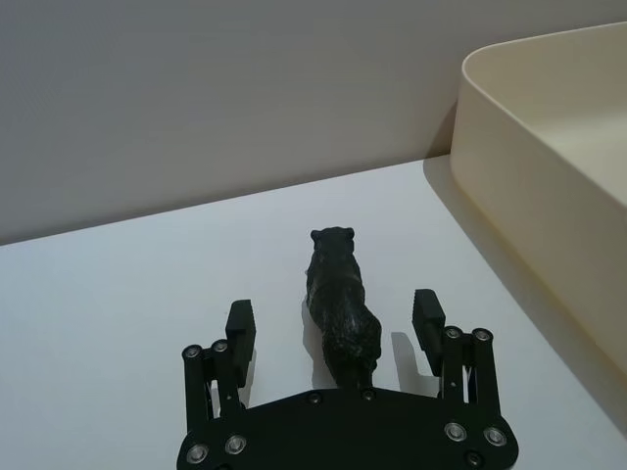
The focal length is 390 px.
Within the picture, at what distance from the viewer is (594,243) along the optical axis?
0.175 m

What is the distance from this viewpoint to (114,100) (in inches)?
8.37

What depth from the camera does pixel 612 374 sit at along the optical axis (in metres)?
0.189

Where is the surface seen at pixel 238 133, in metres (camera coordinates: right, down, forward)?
(-0.048, -0.067, 0.251)

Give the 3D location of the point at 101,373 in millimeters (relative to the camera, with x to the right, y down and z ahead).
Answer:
(-105, 68, 191)

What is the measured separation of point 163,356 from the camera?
19.6 centimetres

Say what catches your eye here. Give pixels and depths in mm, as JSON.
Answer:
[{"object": "black toy animal", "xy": [339, 305], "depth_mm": 159}, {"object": "box wall", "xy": [534, 166], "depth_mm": 199}]

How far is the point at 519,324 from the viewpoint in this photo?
205 mm

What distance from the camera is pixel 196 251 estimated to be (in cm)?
24.5

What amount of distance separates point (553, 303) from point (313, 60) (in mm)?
197

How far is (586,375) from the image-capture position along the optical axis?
0.188 m

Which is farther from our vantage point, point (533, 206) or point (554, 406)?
point (533, 206)

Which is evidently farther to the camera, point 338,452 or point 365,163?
point 365,163

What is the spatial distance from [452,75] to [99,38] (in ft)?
0.713

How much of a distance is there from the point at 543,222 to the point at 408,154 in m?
0.130

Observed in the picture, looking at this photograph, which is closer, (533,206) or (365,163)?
(533,206)

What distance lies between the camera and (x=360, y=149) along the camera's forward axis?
0.292 metres

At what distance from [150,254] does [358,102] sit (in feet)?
0.555
